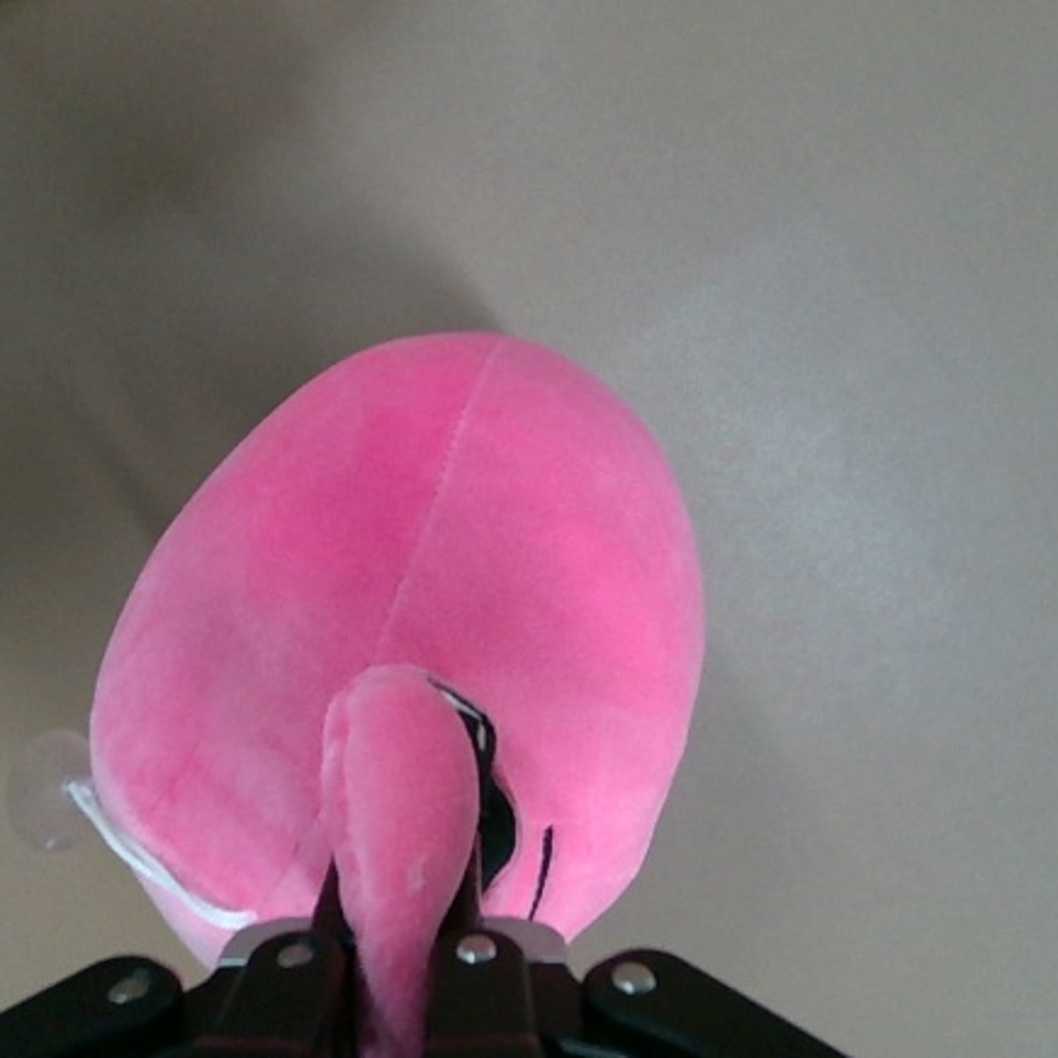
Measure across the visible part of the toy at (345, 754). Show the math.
Real span: about 15.2 cm
Opposite edges: (175, 929), (653, 440)
Span in the image = sqrt((653 - 175)^2 + (929 - 440)^2) = 684 px
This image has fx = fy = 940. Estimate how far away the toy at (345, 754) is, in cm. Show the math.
Distance = focal length * real span / span in the image = 940 * 15.2 / 684 = 20.9 cm
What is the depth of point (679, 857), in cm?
43.8
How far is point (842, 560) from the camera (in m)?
0.409
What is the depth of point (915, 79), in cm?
37.8
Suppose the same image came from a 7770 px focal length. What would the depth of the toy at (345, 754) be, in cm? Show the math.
Distance = focal length * real span / span in the image = 7770 * 15.2 / 684 = 172.7 cm
